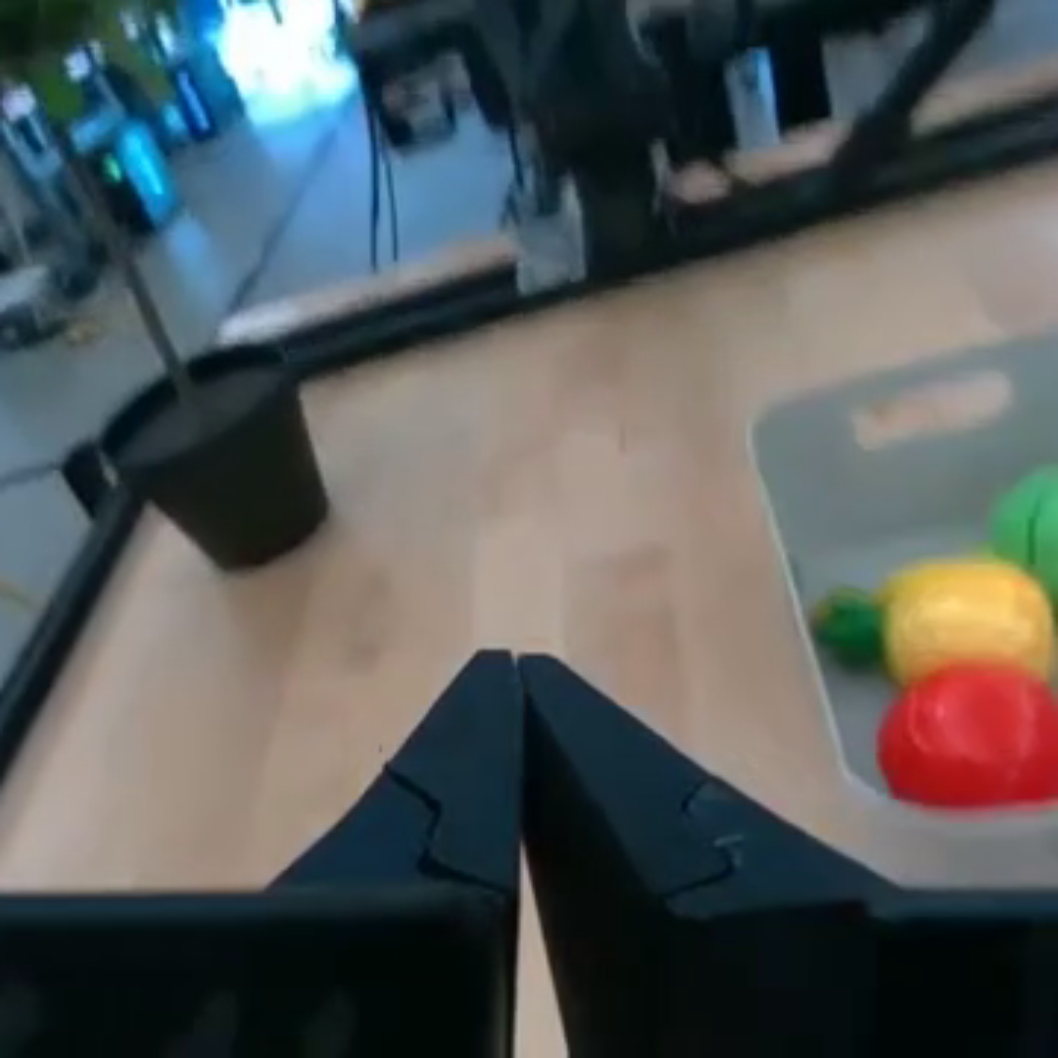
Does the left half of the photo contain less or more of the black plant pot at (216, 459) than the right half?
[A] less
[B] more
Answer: B
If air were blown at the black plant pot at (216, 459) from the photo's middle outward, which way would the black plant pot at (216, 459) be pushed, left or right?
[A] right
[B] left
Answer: B
